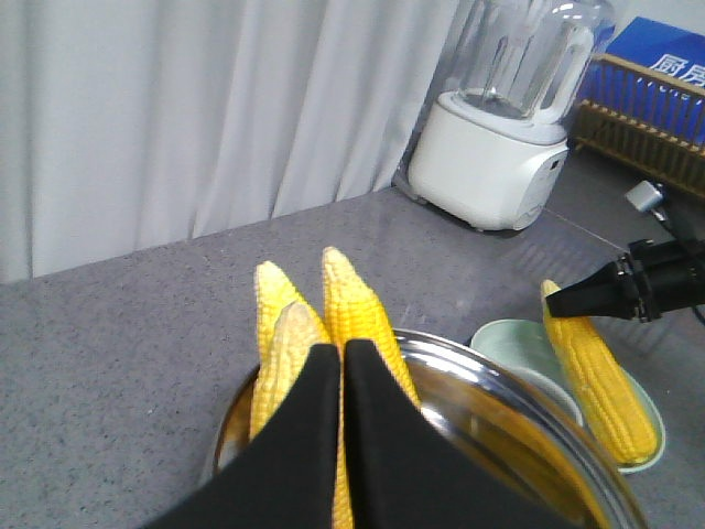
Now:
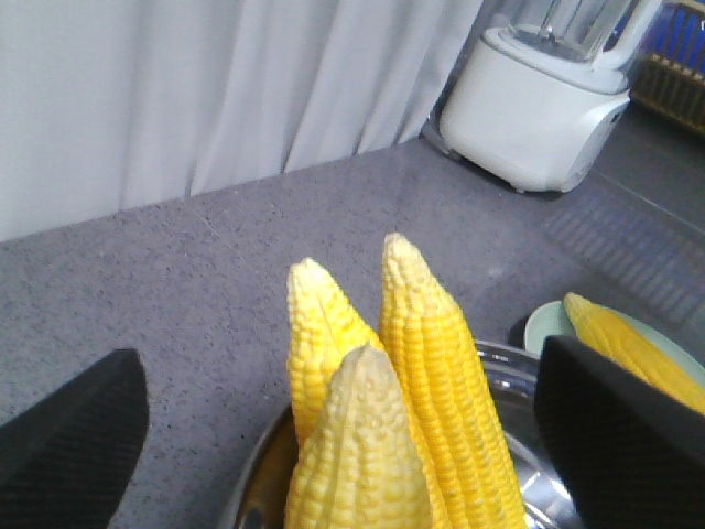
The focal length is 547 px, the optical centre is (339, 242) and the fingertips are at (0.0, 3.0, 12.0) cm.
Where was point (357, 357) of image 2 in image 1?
[288, 308]
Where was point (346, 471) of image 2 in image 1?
[283, 372]
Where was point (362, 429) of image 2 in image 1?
[292, 347]
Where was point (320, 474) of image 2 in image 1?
[268, 377]
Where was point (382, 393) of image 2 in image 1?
[303, 327]
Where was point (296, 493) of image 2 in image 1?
[256, 392]
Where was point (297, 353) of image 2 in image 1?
[261, 322]
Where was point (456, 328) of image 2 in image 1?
[373, 310]
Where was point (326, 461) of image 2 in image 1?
[272, 369]
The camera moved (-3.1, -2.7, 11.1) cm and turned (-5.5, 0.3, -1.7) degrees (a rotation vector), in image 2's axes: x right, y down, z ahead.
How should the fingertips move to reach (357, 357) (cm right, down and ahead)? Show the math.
Same point in image 1: (288, 308)
Lens distortion: small
With the camera's turn undone = (288, 308) rotated by (5.5, -0.3, 1.7) degrees = (284, 254)
Disparity in y = 254 - 357 = -103 px
Pixels from centre = 254 - 242 = 12 px
Depth = (focal length * move down - pixels from centre * move ahead) / disparity = (547 * (-2.7) - 12 * 11.1) / (-103) = (-1476.9 - 133.2) / (-103) = -1610.1 / (-103) = 15.6 cm
Right of the camera = (x - centre x) * depth / focal length = (357 - 339) * 15.6 / 547 = 0.5 cm
Down from the camera = (y - centre y) * depth / focal length = (357 - 242) * 15.6 / 547 = 3.3 cm
Offset = (right, down, depth) - fingertips = (0.5, 3.3, 15.6) - (0.0, 3.0, 12.0) = (0.5, 0.3, 3.6) cm
Between the fingers? no
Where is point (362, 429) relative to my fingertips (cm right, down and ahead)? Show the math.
Same point in image 1: (292, 347)
Lens distortion: small
With the camera's turn undone = (292, 347) rotated by (5.5, -0.3, 1.7) degrees = (287, 292)
Disparity in y = 292 - 429 = -137 px
Pixels from centre = 292 - 242 = 50 px
Depth = (focal length * move down - pixels from centre * move ahead) / disparity = (547 * (-2.7) - 50 * 11.1) / (-137) = (-1476.9 - 555) / (-137) = -2031.9 / (-137) = 14.8 cm
Right of the camera = (x - centre x) * depth / focal length = (362 - 339) * 14.8 / 547 = 0.6 cm
Down from the camera = (y - centre y) * depth / focal length = (429 - 242) * 14.8 / 547 = 5.1 cm
Offset = (right, down, depth) - fingertips = (0.6, 5.1, 14.8) - (0.0, 3.0, 12.0) = (0.6, 2.1, 2.8) cm
Between the fingers? no
